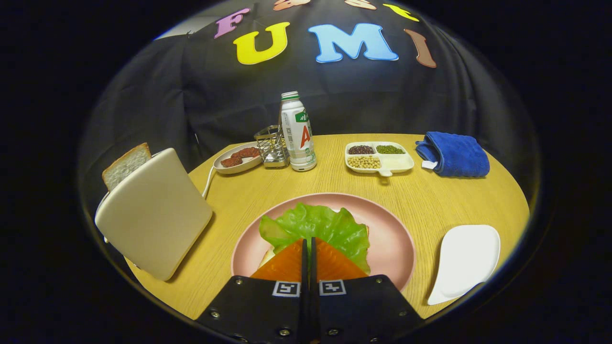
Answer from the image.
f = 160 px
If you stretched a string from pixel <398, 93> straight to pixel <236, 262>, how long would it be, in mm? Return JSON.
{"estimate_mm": 819}
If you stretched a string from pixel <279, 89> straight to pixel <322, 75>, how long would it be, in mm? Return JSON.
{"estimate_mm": 209}
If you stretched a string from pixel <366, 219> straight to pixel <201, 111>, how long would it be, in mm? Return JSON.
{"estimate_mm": 1037}
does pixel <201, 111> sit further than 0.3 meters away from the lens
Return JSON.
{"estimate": true}
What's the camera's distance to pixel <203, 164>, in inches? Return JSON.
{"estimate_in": 22.2}
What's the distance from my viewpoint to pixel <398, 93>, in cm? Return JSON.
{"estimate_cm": 51.7}
